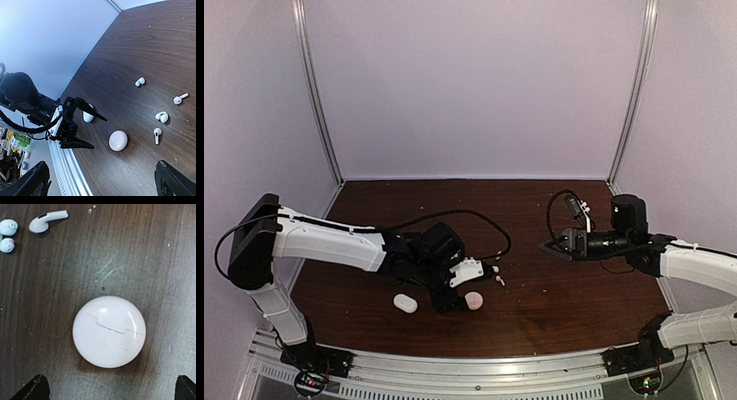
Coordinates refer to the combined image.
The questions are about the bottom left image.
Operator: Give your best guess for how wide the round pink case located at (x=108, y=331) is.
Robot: 4.9 cm.
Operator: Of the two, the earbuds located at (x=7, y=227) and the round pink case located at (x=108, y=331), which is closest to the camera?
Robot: The round pink case.
